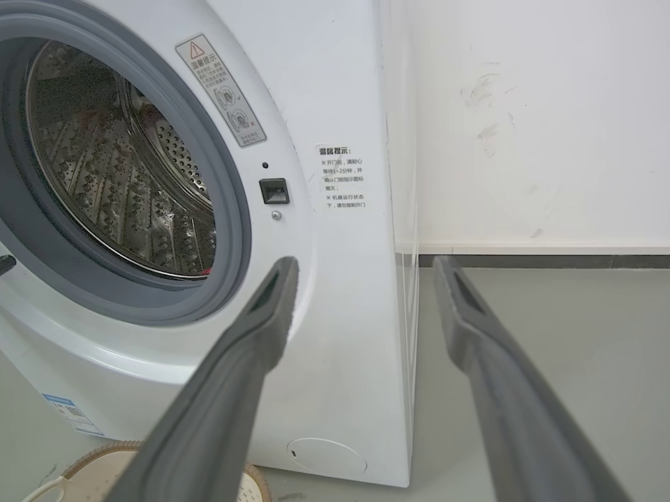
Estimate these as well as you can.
Operator: Between point 366,193 and point 125,325, which is at greater depth?
Robot: Point 125,325.
Operator: Point to the white wall, then give the depth in centimetres. Don't guess: give 'missing' if it isn't shown.
Robot: 579,126, 68.7 cm
